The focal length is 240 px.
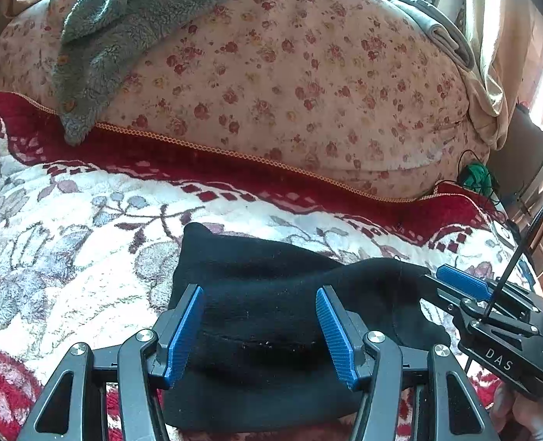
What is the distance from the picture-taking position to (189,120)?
1.264 ft

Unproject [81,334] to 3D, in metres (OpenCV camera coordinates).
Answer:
(-0.153, 0.090, 0.130)

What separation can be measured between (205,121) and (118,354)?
408 mm

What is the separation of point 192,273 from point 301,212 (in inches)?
9.60

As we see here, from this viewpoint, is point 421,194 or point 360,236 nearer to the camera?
point 360,236

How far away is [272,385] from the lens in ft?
0.408

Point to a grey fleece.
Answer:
(106,38)

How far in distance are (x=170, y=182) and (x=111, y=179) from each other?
9.2 cm

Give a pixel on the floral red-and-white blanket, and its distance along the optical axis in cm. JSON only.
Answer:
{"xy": [68, 228], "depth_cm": 19.4}

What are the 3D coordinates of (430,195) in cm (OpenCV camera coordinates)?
(43.4, -7.5, 54.5)

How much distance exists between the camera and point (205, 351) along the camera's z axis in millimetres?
125

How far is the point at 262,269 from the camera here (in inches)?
6.83

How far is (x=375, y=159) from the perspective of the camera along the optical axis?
19.18 inches

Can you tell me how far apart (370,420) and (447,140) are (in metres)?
0.753

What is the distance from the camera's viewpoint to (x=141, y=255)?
211 millimetres

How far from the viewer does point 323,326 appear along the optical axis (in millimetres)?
105

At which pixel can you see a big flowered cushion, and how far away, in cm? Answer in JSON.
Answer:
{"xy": [281, 88], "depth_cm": 41.0}

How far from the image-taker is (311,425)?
5.69 inches

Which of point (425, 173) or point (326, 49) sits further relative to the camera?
point (425, 173)

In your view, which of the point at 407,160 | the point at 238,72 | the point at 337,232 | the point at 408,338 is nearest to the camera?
the point at 408,338
